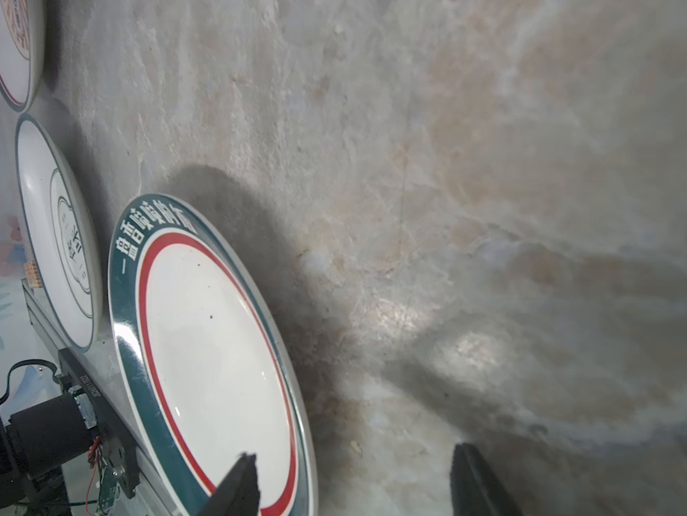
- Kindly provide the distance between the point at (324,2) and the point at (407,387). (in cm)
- Approximately 10.9 centimeters.
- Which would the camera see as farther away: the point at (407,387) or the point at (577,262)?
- The point at (407,387).
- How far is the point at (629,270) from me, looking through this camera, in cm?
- Approximately 6.9 centimeters.
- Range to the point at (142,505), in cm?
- Approximately 32.9 centimeters.
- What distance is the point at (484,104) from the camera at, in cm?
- Approximately 8.1 centimeters.
